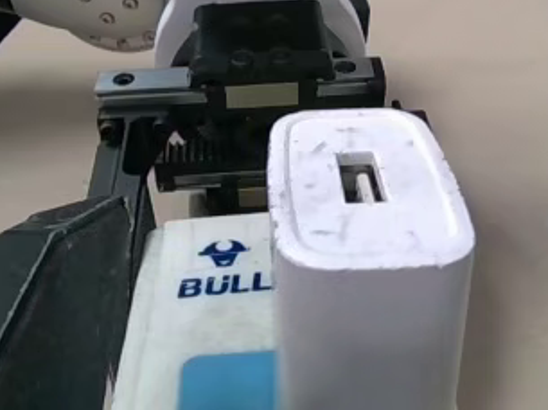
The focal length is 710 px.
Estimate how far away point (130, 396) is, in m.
0.126
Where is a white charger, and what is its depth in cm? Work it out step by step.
Location: (369, 295)
Opposite edges: (275, 325), (465, 317)
Size in the image = √((465 - 275)² + (325 - 317)²) = 190 px
Physical size ≈ 2.1 cm
Depth = focal length · physical size / size in the image = 710 · 2.1 / 190 = 7.8 cm
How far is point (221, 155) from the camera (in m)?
0.190
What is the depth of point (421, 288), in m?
0.076
